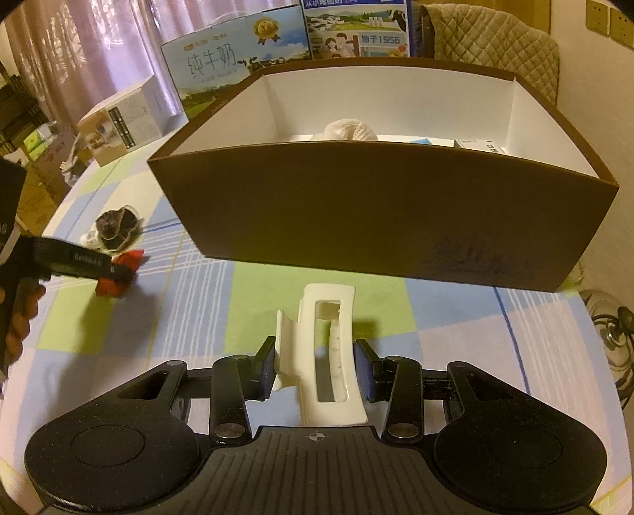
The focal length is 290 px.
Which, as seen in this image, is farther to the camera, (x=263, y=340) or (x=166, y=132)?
(x=166, y=132)

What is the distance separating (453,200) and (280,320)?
0.12 m

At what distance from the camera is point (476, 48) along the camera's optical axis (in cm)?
45.5

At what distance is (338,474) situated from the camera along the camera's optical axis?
0.05 meters

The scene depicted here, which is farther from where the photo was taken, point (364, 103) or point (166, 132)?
point (166, 132)

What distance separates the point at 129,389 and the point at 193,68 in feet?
1.94

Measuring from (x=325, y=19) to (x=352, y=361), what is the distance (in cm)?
61.4

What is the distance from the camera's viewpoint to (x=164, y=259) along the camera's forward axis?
29.9 cm

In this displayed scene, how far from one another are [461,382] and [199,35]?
0.62m

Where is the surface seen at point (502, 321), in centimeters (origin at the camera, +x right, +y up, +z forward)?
(14.4, -3.6, 19.6)

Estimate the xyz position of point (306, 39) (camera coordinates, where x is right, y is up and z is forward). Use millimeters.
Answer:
(-19, 446, 434)

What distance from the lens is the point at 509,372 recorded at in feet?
0.56

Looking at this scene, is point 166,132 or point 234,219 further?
point 166,132

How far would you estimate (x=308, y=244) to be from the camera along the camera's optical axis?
23.2 cm

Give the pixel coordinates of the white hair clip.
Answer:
(325, 349)

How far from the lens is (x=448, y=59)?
485mm

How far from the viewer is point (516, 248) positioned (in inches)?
6.92

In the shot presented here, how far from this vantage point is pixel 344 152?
156 millimetres
